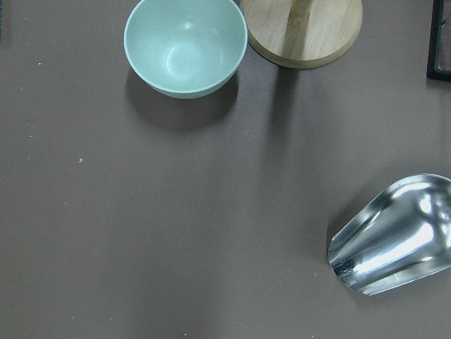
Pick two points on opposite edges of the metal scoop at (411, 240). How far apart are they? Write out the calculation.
Physical span ≈ 9.7 cm
Edges: (389, 186), (426, 277)
Apparent span = √((426 − 389)² + (277 − 186)²) = 98 px
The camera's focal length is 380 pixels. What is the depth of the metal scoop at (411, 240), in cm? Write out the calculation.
Depth = focal length × physical span / apparent span = 380 × 9.7 / 98 = 37.6 cm
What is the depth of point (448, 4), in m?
0.47
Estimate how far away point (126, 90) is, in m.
0.47
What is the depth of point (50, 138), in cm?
45.6
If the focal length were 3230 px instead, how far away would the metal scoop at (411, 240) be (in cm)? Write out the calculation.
Depth = focal length × physical span / apparent span = 3230 × 9.7 / 98 = 319.7 cm
